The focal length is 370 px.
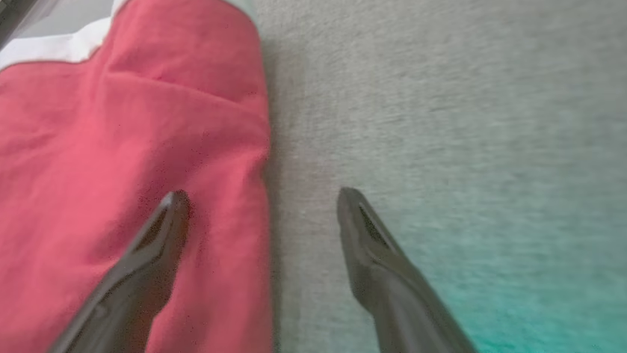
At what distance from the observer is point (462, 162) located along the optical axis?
10.0 cm

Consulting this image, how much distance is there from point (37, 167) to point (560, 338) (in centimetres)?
15.8

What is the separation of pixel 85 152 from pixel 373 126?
0.320 ft

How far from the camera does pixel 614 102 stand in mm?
94

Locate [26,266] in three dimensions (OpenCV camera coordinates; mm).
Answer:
(-89, 28, 102)

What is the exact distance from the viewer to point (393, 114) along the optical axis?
0.374 feet

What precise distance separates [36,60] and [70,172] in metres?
0.076

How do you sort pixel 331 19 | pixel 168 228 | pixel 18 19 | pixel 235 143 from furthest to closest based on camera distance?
1. pixel 18 19
2. pixel 331 19
3. pixel 235 143
4. pixel 168 228

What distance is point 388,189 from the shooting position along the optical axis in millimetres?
104

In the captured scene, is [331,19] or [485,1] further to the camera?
[331,19]

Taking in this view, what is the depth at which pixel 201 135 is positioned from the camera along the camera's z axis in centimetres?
10.5

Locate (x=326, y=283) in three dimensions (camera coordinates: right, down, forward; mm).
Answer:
(3, 28, 98)

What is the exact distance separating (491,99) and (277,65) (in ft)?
0.252

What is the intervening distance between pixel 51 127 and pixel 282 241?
10.5cm

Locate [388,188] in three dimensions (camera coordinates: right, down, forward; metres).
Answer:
(0.020, 0.003, 0.104)

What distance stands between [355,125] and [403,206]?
3.1 centimetres

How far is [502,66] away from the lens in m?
0.108

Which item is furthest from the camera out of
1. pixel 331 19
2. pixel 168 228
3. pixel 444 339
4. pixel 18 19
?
pixel 18 19

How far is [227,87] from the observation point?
11.5 centimetres

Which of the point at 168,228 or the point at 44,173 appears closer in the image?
the point at 168,228

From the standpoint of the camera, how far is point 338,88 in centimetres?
12.7

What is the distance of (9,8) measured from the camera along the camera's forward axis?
188.7 cm
